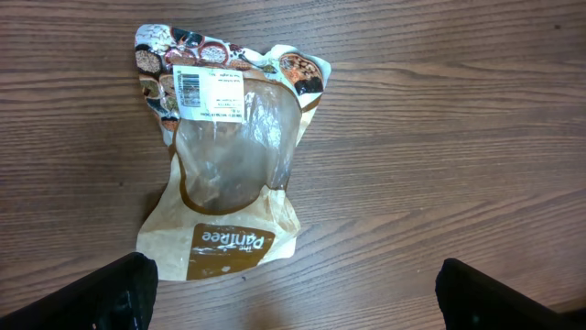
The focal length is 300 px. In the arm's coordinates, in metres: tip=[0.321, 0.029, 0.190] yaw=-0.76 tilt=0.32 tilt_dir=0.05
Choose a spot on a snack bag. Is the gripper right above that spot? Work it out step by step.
Snack bag: at (233, 96)
Going straight down, the gripper lands at: (251, 164)
Offset right in the image ≈ -0.013 m
Offset up in the image ≈ 0.053 m
Image right, in the arm's axes = (cos(yaw), sin(yaw)) = (cos(-0.76), sin(-0.76)) = (0.725, -0.689)
Image up, in the arm's axes = (-sin(yaw), cos(yaw)) = (0.689, 0.725)
Move = offset right · image right + offset up · image up = -0.013 · (0.725, -0.689) + 0.053 · (0.689, 0.725) = (0.027, 0.047) m
Goal = tip + move = (0.321, 0.029) + (0.027, 0.047) = (0.348, 0.076) m
Distance to move = √(0.027² + 0.047²) = 0.054 m
Lined up (within 0.02 m)? 0.054 ≥ 0.02, so no
